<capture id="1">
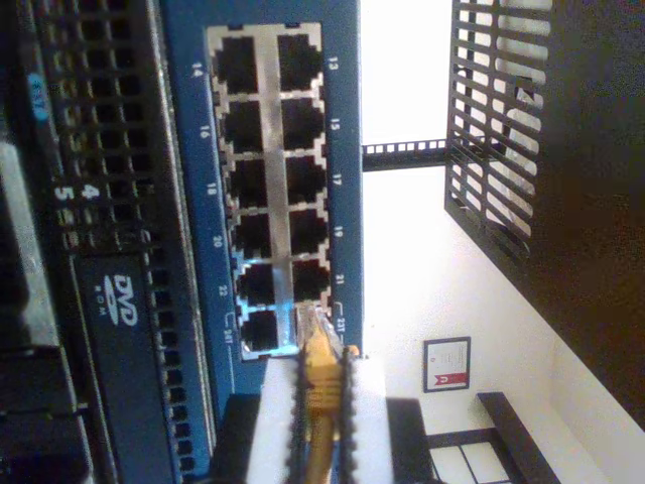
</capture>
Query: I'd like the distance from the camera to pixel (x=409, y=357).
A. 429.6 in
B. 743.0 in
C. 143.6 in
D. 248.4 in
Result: C
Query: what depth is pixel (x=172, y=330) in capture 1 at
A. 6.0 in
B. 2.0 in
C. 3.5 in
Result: A
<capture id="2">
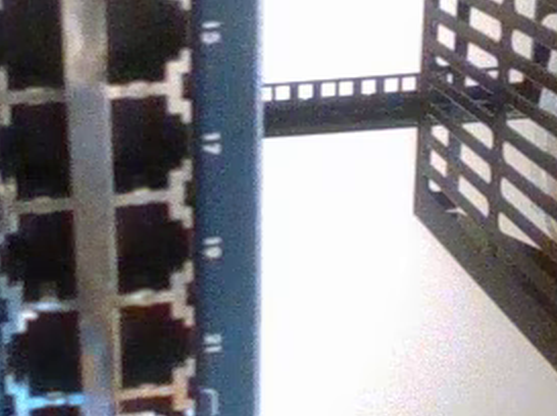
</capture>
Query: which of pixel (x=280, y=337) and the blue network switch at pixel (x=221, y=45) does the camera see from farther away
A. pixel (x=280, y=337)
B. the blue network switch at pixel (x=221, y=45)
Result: A
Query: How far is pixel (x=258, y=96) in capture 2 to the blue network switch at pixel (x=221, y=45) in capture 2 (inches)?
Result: 0.3 in
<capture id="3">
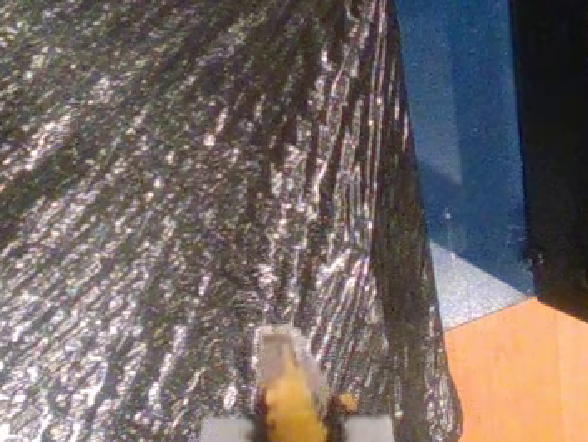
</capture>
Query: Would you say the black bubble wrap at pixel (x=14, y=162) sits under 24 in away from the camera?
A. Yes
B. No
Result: A
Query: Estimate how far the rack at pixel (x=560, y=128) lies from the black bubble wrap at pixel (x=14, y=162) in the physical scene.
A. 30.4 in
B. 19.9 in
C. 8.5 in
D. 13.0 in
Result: C
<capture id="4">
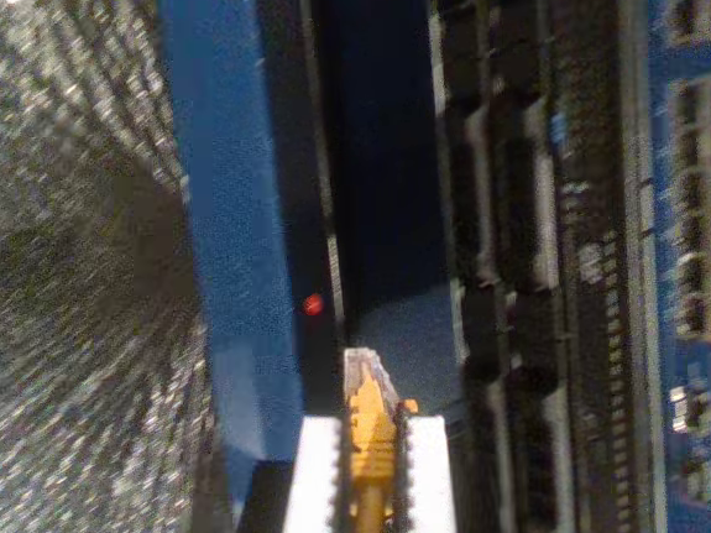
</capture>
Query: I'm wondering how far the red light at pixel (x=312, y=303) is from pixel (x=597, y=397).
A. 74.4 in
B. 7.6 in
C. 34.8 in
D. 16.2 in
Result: B
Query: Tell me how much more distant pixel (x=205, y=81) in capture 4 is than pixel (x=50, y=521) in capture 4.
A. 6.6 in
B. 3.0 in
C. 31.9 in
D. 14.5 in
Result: B
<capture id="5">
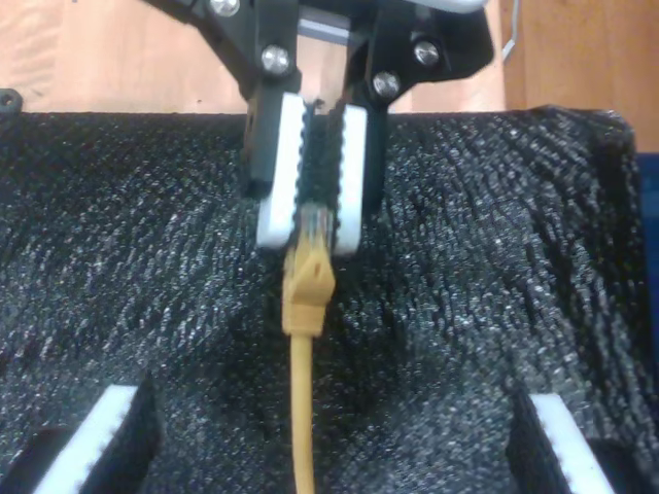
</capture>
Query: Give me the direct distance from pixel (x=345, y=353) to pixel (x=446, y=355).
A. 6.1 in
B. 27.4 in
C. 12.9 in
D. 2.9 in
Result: D
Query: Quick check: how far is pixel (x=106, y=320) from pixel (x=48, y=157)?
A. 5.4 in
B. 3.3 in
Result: A
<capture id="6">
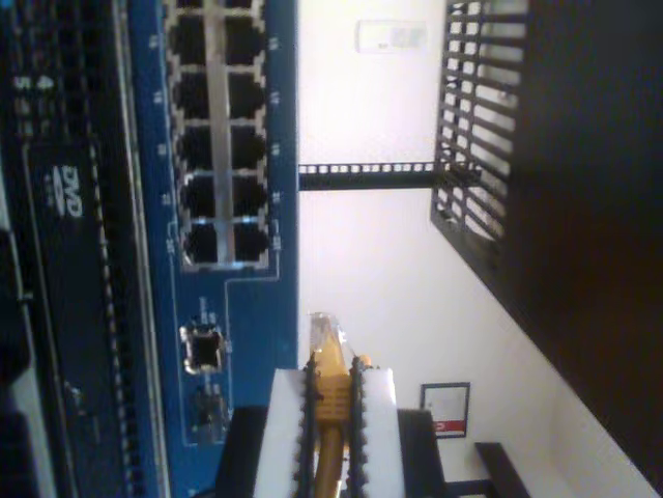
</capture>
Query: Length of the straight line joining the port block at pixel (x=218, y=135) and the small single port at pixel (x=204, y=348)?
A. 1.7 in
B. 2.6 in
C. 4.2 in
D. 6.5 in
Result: B
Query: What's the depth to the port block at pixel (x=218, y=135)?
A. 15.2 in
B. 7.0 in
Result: B
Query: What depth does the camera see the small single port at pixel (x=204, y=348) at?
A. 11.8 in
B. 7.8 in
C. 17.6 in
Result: B
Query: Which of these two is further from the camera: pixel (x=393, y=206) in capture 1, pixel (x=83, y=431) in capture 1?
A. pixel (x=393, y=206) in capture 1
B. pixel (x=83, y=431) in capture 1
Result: A
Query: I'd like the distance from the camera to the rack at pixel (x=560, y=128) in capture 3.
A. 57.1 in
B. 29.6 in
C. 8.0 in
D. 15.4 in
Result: D
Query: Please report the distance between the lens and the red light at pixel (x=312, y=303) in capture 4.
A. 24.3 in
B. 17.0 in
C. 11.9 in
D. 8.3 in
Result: B
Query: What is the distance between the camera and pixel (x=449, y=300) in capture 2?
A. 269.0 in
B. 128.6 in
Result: B
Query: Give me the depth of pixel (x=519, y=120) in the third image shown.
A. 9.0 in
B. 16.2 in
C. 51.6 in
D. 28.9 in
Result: B
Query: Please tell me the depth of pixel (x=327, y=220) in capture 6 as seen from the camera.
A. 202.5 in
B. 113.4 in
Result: B
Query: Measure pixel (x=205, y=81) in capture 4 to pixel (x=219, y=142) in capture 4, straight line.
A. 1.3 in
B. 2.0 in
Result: A
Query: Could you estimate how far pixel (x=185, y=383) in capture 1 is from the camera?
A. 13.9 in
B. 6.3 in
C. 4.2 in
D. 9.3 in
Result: B
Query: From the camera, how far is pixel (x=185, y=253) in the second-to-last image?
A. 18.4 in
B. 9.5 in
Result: A
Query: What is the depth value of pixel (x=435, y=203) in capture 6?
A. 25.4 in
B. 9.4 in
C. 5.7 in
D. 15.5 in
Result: A
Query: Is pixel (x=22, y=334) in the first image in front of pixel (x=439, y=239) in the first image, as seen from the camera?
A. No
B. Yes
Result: B
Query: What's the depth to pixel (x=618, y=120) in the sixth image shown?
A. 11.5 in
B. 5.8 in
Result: A
